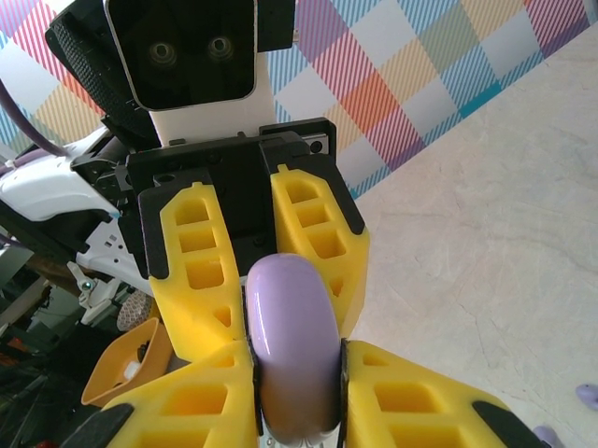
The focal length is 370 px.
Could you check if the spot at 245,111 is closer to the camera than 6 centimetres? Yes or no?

no

